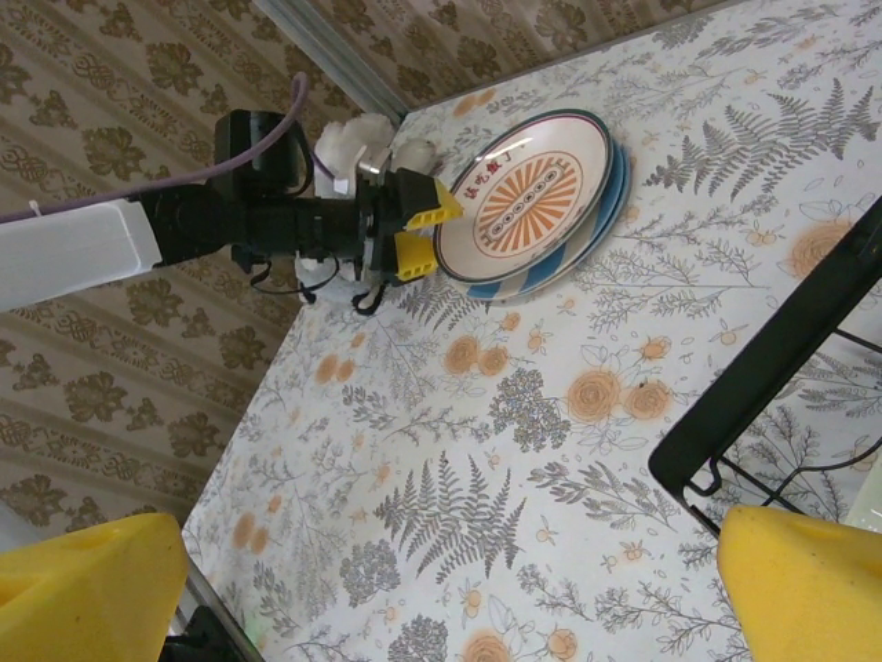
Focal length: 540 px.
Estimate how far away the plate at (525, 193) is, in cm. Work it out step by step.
Real size ≈ 19.8 cm
Edge pixels: (446, 273), (599, 120)
Apparent size = √((599 − 446)² + (273 − 120)²) = 216 px
Distance from the camera = focal length × real size / apparent size = 540 × 19.8 / 216 = 49.5 cm
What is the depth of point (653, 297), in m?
0.396
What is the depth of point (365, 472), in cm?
51.3
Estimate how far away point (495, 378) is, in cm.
46.2
